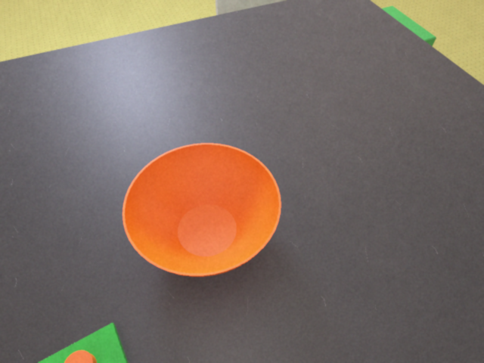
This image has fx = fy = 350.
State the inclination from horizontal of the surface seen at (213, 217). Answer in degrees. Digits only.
0
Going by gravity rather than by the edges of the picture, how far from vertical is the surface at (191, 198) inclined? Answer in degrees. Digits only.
46
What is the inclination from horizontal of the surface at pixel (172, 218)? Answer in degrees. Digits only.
43
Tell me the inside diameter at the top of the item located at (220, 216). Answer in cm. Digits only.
18.2
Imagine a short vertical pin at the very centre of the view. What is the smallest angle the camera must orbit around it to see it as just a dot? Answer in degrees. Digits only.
37
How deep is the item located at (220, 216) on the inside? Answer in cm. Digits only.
6.9
